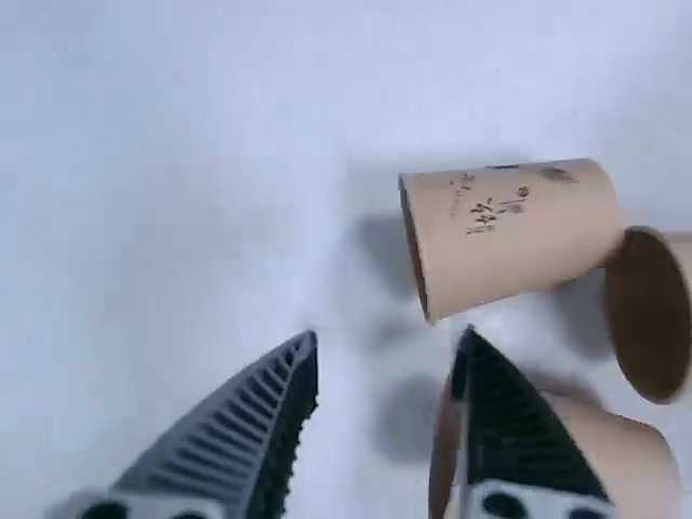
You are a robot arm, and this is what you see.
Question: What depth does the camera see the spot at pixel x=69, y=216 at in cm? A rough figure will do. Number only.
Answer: 33

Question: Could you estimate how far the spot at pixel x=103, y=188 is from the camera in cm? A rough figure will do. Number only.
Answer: 33

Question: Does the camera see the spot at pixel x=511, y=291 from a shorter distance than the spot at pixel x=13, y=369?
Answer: Yes

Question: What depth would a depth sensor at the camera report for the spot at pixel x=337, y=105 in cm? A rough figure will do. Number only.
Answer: 30

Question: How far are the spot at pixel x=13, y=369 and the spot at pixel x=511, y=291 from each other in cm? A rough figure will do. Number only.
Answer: 31

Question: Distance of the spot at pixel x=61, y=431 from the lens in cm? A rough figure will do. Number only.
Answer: 30

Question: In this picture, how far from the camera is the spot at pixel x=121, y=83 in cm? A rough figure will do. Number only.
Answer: 34

